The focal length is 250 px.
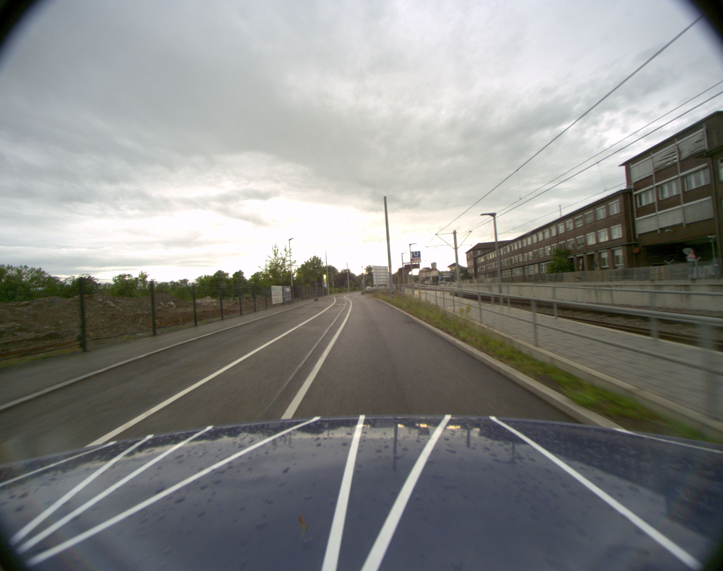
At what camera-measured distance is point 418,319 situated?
11.7 m

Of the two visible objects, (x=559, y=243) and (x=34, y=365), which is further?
(x=559, y=243)

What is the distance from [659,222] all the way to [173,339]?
2126 inches

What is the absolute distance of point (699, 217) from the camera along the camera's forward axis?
97.2 ft

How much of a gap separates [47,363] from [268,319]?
864 cm

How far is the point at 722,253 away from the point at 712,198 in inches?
241

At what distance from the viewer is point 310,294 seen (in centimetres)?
4161

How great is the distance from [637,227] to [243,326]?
5332 cm

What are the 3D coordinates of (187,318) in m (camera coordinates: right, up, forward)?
(-15.04, -2.61, 21.73)

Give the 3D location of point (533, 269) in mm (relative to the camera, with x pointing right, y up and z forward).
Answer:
(44409, 5017, 66224)

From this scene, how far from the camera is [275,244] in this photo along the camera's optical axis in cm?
6070

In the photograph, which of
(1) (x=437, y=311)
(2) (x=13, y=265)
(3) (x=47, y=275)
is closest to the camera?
(1) (x=437, y=311)

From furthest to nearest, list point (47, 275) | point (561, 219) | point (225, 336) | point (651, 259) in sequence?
point (47, 275) → point (561, 219) → point (651, 259) → point (225, 336)

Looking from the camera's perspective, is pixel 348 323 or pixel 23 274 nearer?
pixel 348 323

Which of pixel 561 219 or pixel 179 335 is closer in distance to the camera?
pixel 179 335

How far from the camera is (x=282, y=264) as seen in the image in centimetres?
6051

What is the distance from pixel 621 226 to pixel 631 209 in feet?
8.37

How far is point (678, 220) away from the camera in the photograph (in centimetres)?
3174

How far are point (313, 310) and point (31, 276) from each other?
94296 millimetres

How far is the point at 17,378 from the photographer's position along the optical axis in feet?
17.5

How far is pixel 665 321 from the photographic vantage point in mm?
9142

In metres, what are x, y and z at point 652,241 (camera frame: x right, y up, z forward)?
(40.24, 6.50, 35.33)

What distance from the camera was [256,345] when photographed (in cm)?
769
